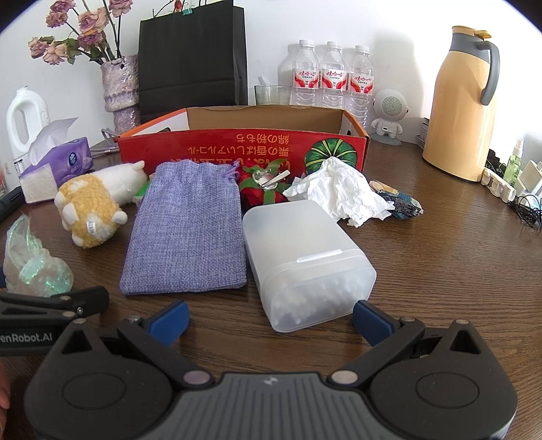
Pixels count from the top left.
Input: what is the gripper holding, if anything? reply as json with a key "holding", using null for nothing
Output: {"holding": null}
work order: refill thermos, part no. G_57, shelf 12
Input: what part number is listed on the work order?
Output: G_57
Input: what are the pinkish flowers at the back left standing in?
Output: a vase
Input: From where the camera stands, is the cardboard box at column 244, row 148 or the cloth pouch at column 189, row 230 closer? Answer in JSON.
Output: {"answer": "cloth pouch"}
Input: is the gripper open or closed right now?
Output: it's open
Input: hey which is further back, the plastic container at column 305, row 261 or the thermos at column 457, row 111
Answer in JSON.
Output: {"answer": "thermos"}
